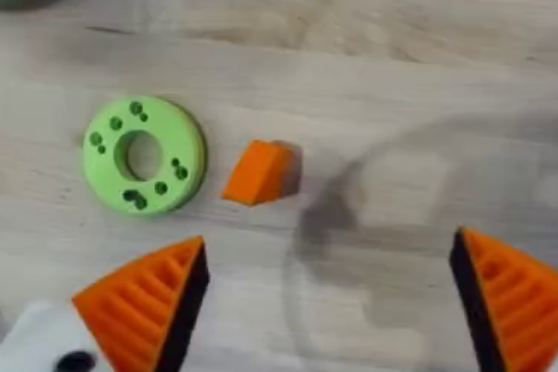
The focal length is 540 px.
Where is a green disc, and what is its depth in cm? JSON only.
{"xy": [149, 197], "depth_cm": 40.1}
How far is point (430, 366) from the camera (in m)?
0.406
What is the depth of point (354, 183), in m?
0.403
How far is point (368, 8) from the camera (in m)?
0.393
